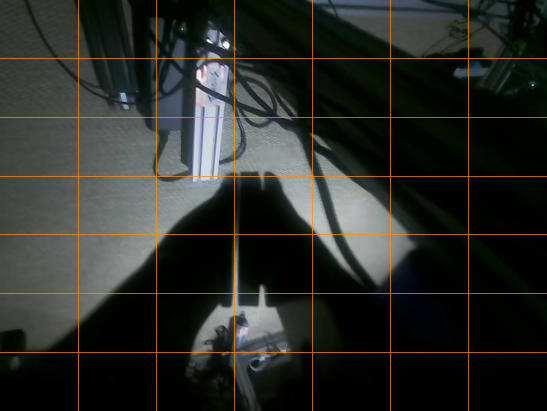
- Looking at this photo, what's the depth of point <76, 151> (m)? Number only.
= 0.622
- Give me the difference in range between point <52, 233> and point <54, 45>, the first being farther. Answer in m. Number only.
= 0.219
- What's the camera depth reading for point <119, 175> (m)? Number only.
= 0.689
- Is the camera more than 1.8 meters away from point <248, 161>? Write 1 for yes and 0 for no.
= 0
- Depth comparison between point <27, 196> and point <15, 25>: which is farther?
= point <27, 196>
